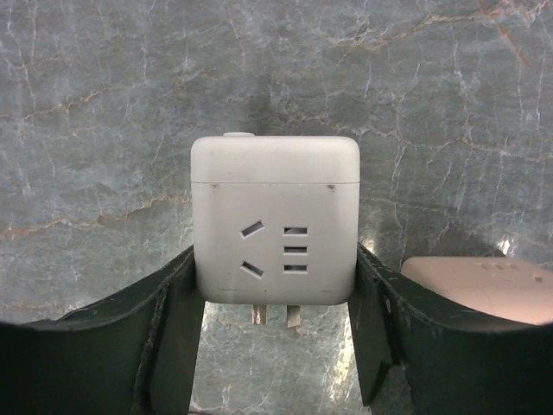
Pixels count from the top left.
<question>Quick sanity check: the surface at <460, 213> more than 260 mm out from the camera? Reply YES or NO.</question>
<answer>NO</answer>
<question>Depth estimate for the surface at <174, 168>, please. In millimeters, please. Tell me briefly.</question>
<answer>Approximately 167 mm.</answer>
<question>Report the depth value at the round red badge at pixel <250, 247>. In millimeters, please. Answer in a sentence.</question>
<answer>This image doesn't seem to have a round red badge in it.</answer>
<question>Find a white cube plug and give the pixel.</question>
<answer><276, 220></answer>
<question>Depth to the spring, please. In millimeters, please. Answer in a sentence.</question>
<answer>I'd need a view that shows the spring, and this one doesn't.</answer>
